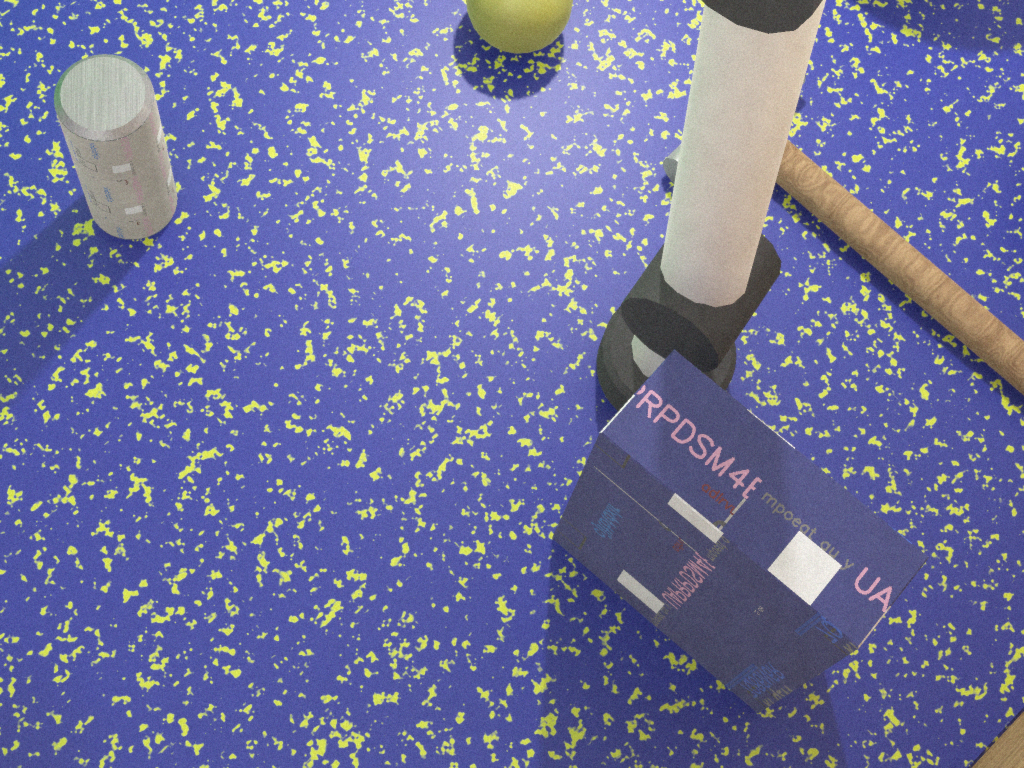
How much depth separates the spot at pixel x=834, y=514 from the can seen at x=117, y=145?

About 11.6 cm.

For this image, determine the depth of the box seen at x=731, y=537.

Somewhere near 76.2 cm.

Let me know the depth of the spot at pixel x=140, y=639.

Approximately 92.0 cm.

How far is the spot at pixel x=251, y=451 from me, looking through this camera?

96.2 cm or so.

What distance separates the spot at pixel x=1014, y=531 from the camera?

That's 98.8 cm.

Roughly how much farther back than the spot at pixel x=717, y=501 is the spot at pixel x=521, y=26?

Looks like 25.4 cm.

